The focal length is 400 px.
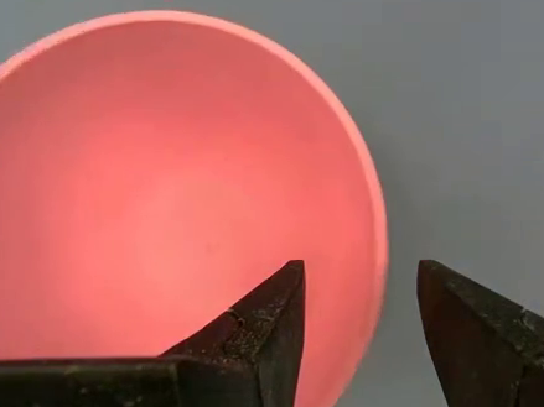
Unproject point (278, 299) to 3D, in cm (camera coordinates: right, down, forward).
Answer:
(0.1, 1.9, 7.9)

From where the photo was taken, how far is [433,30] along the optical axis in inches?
9.75

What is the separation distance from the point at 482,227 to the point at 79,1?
30.3 cm

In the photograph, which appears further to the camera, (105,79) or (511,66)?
(511,66)

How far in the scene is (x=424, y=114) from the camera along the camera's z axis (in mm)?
236

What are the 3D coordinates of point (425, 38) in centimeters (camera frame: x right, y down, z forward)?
(9.8, -10.6, 24.7)

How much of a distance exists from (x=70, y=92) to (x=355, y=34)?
0.567 feet

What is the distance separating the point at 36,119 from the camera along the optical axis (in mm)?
165

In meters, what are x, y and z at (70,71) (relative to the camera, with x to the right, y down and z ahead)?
(-0.072, -0.048, 0.156)

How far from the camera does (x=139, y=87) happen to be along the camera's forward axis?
0.549 feet

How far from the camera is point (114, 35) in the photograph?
146mm

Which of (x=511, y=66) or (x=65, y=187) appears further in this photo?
(x=511, y=66)

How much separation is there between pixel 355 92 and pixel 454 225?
10.1cm

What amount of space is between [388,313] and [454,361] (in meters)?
0.139

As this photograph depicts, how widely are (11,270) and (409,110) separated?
214 mm

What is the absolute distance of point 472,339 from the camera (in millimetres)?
70

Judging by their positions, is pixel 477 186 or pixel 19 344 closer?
pixel 19 344

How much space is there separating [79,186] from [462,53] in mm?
228

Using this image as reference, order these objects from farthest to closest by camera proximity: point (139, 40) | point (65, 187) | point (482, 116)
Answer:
point (482, 116) → point (65, 187) → point (139, 40)

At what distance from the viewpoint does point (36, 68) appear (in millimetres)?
151

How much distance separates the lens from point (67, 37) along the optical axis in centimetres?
14.5

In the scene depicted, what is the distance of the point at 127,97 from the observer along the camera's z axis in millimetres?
171

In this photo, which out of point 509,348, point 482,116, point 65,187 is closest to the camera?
point 509,348
